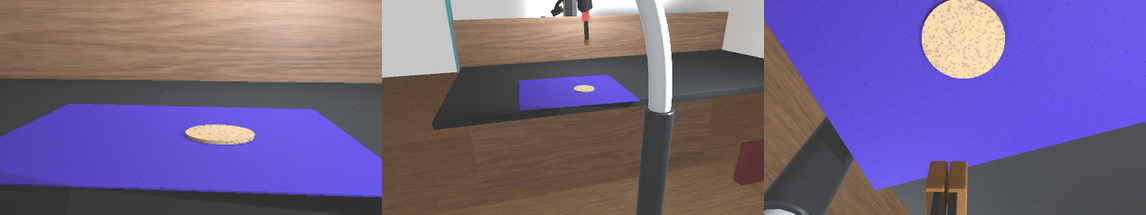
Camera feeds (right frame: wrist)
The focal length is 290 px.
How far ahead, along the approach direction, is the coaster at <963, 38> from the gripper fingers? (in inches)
6.9 inches.
